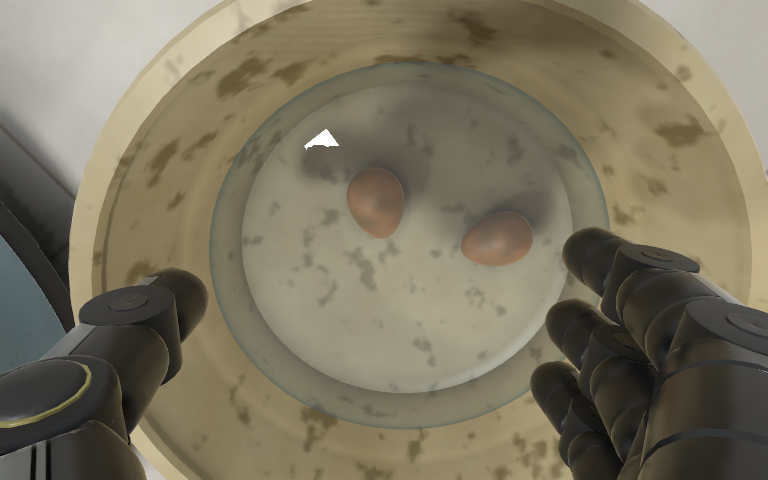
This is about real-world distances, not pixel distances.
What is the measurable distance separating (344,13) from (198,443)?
0.273 meters

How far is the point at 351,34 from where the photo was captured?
7.92 inches

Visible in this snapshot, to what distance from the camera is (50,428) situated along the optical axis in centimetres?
7.7

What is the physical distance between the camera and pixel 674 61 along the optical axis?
0.534ft

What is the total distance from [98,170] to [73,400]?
5.20 inches

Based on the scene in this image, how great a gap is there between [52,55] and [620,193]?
421 mm

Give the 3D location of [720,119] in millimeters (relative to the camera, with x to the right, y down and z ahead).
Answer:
(146, -52, 171)

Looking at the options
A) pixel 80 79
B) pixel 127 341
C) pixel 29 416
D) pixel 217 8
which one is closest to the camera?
pixel 29 416

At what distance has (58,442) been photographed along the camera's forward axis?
0.073 meters

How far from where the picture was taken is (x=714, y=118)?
171mm

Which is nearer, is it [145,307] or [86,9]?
[145,307]

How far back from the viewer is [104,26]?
28.9cm

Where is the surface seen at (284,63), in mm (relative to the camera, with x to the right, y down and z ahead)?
(-53, -94, 209)

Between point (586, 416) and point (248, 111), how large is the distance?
0.738 feet

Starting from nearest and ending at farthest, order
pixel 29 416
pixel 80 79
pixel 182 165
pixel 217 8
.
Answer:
pixel 29 416 → pixel 217 8 → pixel 182 165 → pixel 80 79

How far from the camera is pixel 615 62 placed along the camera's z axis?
18.0cm

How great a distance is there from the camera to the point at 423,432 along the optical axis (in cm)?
34.6

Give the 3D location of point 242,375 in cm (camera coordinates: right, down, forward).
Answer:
(-11.2, 10.7, 31.1)

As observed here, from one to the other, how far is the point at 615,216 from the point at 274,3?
9.78 inches

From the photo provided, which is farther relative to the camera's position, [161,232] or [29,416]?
[161,232]

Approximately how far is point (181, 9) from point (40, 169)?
18.0 cm

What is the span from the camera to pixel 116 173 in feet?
0.591

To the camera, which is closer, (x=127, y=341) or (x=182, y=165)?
(x=127, y=341)
